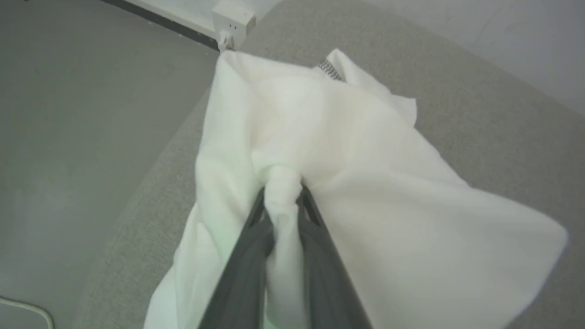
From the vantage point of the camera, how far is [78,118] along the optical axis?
1.768 feet

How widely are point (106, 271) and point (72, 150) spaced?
51.7 cm

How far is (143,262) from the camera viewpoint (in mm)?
163

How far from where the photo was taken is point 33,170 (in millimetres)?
478

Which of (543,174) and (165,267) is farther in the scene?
(543,174)

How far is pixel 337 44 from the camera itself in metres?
0.253

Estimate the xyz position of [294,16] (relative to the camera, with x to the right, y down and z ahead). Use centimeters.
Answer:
(0.2, -18.3, 27.8)

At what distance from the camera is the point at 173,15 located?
68.7 cm

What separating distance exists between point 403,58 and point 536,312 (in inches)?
10.40

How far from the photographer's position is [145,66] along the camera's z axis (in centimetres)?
63.8

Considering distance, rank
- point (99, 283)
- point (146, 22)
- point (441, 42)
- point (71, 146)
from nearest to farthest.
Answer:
point (99, 283), point (441, 42), point (71, 146), point (146, 22)

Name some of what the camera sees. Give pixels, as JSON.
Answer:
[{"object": "garment", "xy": [368, 183]}, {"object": "white wall socket", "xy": [233, 22]}, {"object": "pale cable", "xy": [30, 307]}]

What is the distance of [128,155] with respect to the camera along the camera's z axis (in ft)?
1.709

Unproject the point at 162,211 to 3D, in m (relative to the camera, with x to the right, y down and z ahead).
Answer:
(-0.099, 0.036, 0.176)

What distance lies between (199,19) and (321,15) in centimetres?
57.0

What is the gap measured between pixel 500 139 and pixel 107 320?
37.2 centimetres

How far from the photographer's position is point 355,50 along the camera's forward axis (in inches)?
9.90

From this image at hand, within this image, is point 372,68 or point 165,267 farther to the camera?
point 372,68
